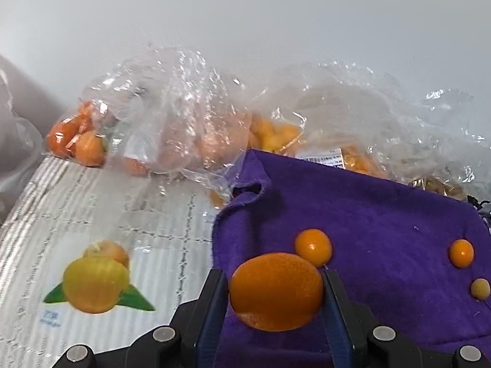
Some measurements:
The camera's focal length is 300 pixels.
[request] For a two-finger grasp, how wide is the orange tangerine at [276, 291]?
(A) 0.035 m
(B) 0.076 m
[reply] (A)
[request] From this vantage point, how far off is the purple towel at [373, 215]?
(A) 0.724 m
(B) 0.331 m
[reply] (B)
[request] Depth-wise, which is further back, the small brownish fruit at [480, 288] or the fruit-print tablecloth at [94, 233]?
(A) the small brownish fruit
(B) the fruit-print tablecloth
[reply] (A)
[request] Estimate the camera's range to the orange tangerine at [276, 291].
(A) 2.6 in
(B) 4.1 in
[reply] (B)
